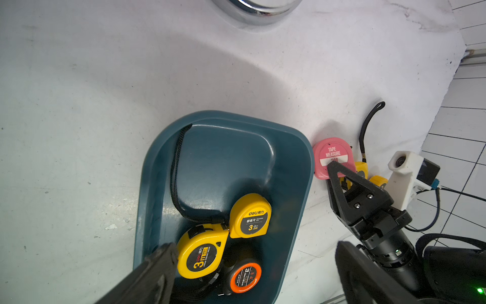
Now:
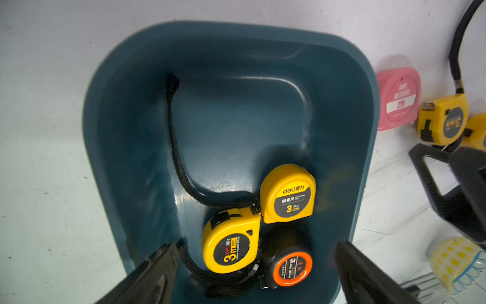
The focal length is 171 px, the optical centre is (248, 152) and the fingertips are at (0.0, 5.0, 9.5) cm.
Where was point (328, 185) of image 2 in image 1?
[279, 212]
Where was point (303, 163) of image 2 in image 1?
[264, 193]
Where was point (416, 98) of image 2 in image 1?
[348, 157]
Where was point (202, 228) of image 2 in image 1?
[178, 238]
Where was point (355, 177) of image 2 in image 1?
[296, 209]
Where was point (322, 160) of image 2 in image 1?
[277, 194]
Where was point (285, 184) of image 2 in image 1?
[251, 208]
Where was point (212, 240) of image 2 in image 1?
[188, 248]
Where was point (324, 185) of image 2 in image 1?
[277, 212]
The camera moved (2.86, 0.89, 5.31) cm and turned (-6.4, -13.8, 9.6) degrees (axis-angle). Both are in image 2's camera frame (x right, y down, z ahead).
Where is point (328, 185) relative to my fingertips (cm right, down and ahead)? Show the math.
In image 1: (279, 212)
Lens distortion: small
Without the rotation = (279, 212) rotated by (6.4, 13.8, -9.6) degrees = (331, 185)
Parallax in x = 331 − 328 = 3 px, too small to triangulate
Estimated depth ≈ 15.9 cm
Right of the camera ≈ 7.4 cm
Down from the camera ≈ 2.9 cm
From the fingertips = (right, down, depth) − fingertips = (7.4, 2.9, 15.9) − (0.0, 5.0, 9.5) = (7.4, -2.1, 6.4) cm
If I closed now, would that point be between the fingertips? no
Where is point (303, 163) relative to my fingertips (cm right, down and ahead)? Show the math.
In image 1: (264, 193)
Lens distortion: small
Without the rotation = (264, 193) rotated by (6.4, 13.8, -9.6) degrees = (312, 168)
Parallax in x = 312 − 303 = 9 px, too small to triangulate
Estimated depth ≈ 18.0 cm
Right of the camera = (x − centre x) × depth / focal length = (303 − 248) × 18.0 / 171 = 5.8 cm
Down from the camera = (y − centre y) × depth / focal length = (163 − 152) × 18.0 / 171 = 1.2 cm
From the fingertips = (right, down, depth) − fingertips = (5.8, 1.2, 18.0) − (0.0, 5.0, 9.5) = (5.8, -3.8, 8.5) cm
If I closed now, would that point be between the fingertips? no
